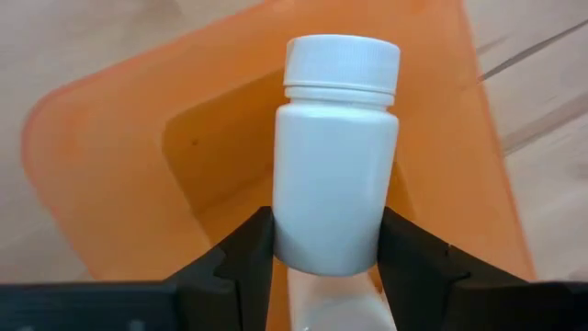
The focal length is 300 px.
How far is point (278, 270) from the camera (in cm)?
16.8
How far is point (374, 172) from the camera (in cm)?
9.1
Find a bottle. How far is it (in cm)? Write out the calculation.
Location: (335, 124)
Edge pixels: (322, 274), (345, 36)
Size in the image = sqrt((345 - 322)^2 + (274 - 36)^2) = 239 px
Real size ≈ 7.2 cm
Distance = focal length * real size / size in the image = 300 * 7.2 / 239 = 9.0 cm
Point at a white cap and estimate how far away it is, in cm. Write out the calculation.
Location: (335, 61)
Edge pixels: (287, 58), (397, 67)
Size in the image = sqrt((397 - 287)^2 + (67 - 58)^2) = 110 px
Real size ≈ 3.4 cm
Distance = focal length * real size / size in the image = 300 * 3.4 / 110 = 9.3 cm
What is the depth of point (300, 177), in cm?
9.1
